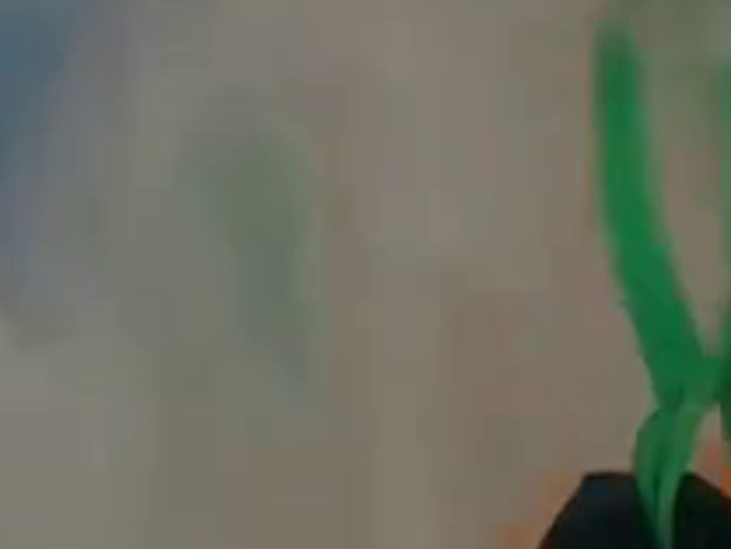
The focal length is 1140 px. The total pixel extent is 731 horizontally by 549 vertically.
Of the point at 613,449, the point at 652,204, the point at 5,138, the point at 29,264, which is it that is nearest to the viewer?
the point at 613,449

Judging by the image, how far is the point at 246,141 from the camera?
0.467m

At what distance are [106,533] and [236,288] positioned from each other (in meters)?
0.098

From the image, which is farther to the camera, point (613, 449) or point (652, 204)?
point (652, 204)

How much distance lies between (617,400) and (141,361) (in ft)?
0.584

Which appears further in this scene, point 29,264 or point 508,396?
point 29,264

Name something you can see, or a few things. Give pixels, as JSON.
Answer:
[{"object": "green band", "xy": [725, 180]}]

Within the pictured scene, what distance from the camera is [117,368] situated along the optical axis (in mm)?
435

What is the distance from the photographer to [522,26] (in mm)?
446

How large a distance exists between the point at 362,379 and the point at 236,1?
0.197 meters

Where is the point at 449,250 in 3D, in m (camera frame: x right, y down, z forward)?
(0.031, -0.009, 0.408)

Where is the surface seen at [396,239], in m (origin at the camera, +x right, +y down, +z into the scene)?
(0.013, -0.012, 0.418)

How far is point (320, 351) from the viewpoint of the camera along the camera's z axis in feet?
1.332

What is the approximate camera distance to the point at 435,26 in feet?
1.514

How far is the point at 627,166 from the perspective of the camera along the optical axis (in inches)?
15.66

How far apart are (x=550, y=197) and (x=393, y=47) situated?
10.3 cm

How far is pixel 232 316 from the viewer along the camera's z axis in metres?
0.427

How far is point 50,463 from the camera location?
42.4 centimetres
